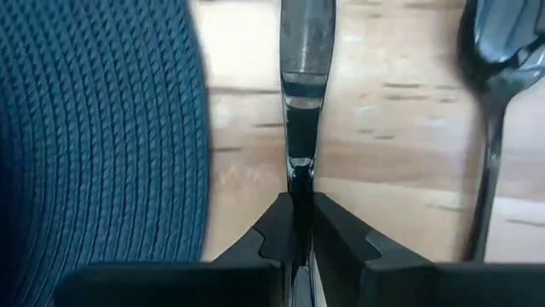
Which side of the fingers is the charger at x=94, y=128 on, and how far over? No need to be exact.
3 inches to the left
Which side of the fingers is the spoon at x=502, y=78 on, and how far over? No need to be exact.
3 inches to the right
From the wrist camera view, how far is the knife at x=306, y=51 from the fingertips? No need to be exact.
2 inches
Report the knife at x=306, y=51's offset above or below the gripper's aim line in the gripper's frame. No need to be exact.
2 inches up
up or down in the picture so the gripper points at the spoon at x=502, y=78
Up
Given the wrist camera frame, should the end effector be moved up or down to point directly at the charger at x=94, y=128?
Up
